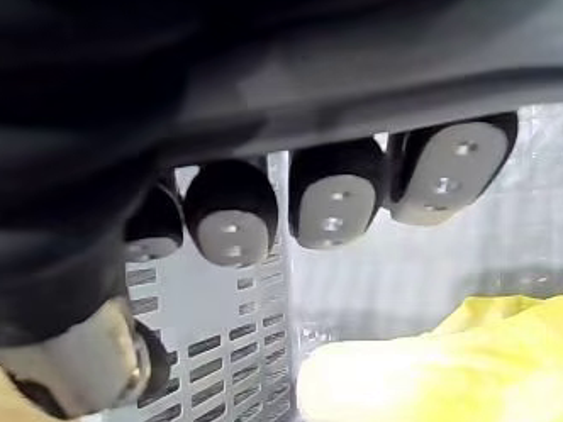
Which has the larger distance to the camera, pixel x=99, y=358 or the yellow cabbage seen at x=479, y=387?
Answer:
the yellow cabbage seen at x=479, y=387
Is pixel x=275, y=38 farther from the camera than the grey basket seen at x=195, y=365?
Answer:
No
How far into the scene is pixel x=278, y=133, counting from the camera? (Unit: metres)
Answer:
I'd estimate 0.070 metres.
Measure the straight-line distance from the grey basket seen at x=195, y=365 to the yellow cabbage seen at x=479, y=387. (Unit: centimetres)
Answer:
It's about 16.2 centimetres.
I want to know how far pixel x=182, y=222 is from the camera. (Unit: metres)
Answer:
I'd say 0.114 metres.
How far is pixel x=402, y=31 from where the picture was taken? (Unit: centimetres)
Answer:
6.3 centimetres or so.
